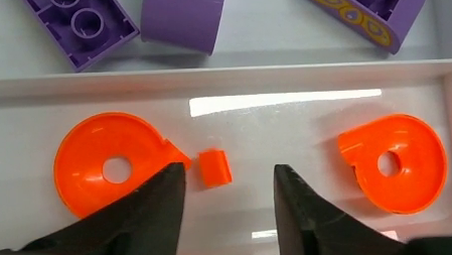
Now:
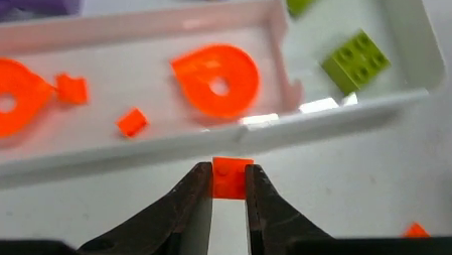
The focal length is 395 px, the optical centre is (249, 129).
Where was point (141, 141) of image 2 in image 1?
out of view
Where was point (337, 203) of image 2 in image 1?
out of view
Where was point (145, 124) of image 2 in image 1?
hidden
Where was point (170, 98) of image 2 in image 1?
[321, 171]
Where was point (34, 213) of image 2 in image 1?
out of view
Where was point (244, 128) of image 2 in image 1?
hidden
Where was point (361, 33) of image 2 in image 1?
out of view
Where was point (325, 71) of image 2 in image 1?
out of view
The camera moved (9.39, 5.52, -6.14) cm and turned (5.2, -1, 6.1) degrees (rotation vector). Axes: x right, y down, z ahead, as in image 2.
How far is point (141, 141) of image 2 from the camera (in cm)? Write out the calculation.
Same point in image 1: out of view, so can't triangulate
Estimated depth ≈ 21.3 cm
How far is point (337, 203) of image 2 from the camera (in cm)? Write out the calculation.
Same point in image 1: out of view, so can't triangulate
Estimated depth ≈ 26.2 cm
